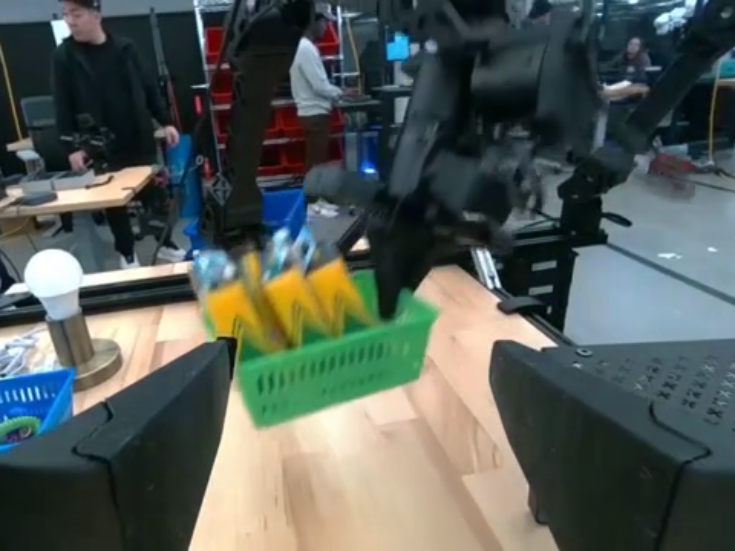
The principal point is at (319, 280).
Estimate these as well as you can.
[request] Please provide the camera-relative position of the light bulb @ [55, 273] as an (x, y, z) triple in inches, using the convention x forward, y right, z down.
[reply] (21.1, -11.3, -0.3)
